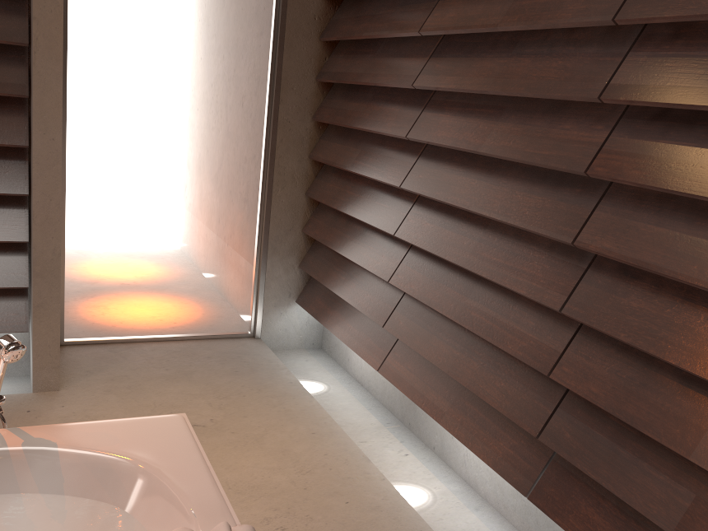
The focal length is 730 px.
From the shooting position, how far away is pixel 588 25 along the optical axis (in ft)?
6.28

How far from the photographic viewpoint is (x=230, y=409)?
2.94 metres

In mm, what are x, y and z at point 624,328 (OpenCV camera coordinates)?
(667, 156, 1798)

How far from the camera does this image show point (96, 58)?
10.5 ft

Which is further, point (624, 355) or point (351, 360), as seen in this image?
point (351, 360)

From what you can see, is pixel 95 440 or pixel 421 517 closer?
pixel 95 440

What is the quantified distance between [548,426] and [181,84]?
2.27m

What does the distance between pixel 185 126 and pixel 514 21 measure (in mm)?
1764

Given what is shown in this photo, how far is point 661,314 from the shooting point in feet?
5.70

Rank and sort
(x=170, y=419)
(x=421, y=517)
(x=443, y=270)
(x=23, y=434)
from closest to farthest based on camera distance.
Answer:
1. (x=23, y=434)
2. (x=170, y=419)
3. (x=421, y=517)
4. (x=443, y=270)

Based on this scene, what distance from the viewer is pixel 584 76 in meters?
1.95

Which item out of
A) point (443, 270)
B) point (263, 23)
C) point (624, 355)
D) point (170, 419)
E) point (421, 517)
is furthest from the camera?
point (263, 23)

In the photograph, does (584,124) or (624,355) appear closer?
(624,355)

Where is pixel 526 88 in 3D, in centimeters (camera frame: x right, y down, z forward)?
(50, -52, 213)

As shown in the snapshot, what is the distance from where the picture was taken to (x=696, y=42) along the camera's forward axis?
1.70m

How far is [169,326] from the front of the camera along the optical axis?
11.9 ft

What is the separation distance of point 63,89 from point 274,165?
39.7 inches

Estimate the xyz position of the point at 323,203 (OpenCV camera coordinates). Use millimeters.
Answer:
(-157, -314, 3717)

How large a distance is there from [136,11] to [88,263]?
1149 mm

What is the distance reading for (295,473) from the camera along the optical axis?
8.21 ft

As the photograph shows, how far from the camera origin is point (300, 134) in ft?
11.9

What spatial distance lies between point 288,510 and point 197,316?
160cm

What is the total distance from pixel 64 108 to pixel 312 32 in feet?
3.92
